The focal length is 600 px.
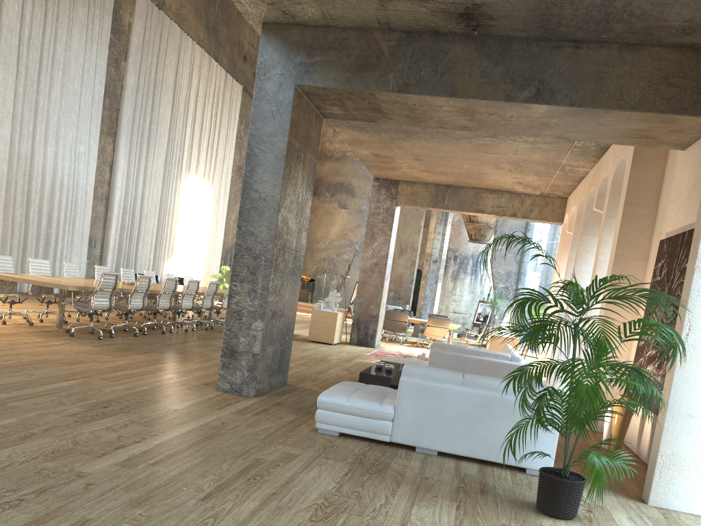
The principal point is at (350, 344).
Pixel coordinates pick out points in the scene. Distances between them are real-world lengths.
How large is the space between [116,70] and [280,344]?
44.4 feet

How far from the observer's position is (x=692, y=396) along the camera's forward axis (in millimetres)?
4470

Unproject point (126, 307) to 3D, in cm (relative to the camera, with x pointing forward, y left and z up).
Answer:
(1012, 377, 63)

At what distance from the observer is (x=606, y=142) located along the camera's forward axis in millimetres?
6555

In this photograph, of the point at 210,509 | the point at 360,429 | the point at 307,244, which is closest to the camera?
the point at 210,509

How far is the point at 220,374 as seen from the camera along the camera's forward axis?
6497 millimetres

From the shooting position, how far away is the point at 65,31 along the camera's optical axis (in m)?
14.4

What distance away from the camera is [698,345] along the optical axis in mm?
4439

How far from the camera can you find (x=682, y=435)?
14.8 ft

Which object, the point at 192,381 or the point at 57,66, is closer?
the point at 192,381

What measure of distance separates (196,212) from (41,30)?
8983 mm

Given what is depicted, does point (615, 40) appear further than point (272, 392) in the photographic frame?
No

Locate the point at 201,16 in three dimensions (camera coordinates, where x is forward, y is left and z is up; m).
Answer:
(20.64, 5.11, 11.23)

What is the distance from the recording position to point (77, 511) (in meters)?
3.02

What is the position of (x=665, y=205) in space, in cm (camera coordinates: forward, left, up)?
(680, -356, 157)

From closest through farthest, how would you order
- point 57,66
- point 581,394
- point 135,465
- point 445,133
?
point 581,394 < point 135,465 < point 445,133 < point 57,66

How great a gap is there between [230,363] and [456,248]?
21.4 metres

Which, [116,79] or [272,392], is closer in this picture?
[272,392]

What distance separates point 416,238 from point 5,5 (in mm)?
12803

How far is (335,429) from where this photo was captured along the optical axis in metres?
5.28

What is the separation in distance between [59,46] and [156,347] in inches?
381

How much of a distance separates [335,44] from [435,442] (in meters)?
4.04

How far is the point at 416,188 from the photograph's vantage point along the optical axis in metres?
13.5
